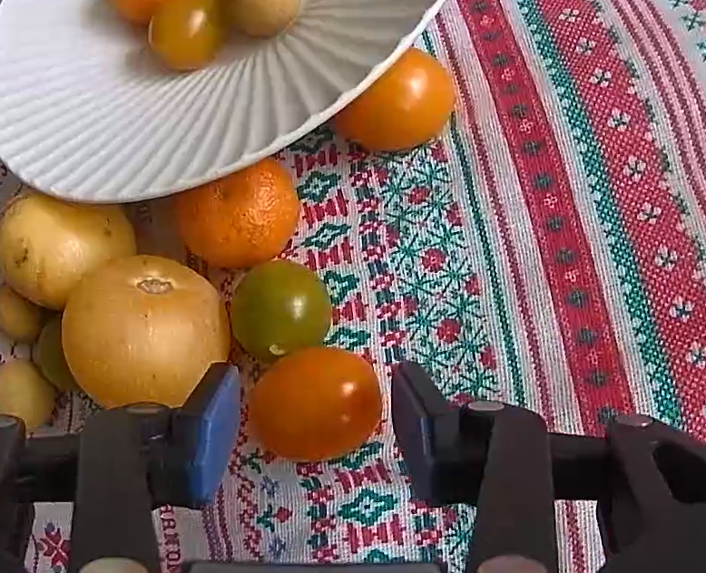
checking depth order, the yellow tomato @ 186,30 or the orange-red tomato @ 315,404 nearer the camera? the orange-red tomato
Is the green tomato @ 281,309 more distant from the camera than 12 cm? yes
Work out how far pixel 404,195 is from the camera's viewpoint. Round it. 20 cm
